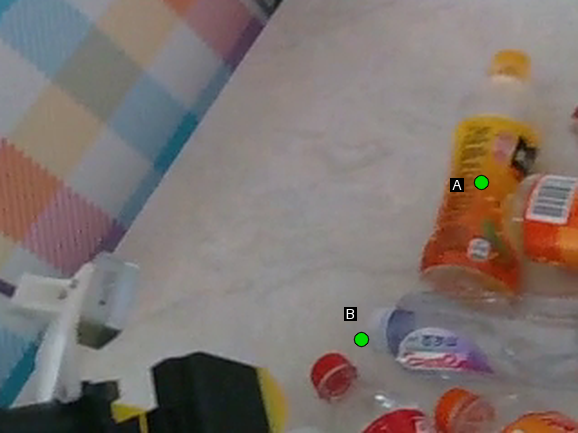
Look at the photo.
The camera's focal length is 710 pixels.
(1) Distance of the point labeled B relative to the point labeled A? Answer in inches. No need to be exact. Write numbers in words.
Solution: Six inches.
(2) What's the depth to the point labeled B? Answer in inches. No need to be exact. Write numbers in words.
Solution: Twenty-two inches.
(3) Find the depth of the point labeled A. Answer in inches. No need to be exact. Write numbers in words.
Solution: Nineteen inches.
